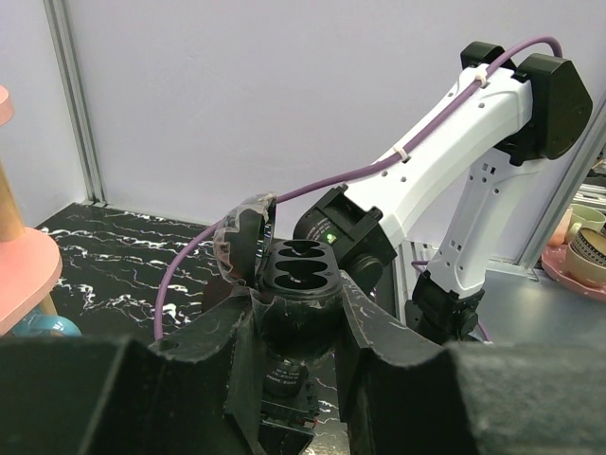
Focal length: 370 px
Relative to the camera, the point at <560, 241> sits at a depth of 842mm.
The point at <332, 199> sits 333mm from the camera.
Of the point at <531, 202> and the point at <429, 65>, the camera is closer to the point at <429, 65>.
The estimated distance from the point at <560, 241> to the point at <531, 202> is 162mm.
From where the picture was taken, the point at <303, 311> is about 102mm away.
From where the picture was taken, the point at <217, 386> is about 48mm away.
